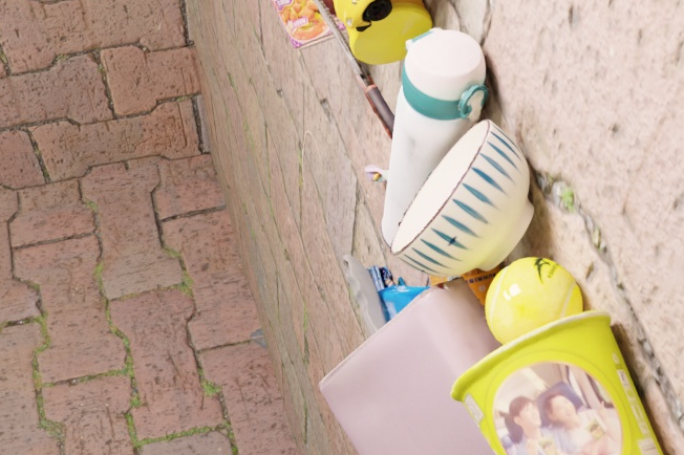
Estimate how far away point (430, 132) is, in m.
0.750
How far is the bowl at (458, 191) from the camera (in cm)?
68.7
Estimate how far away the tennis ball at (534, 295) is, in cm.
64.5
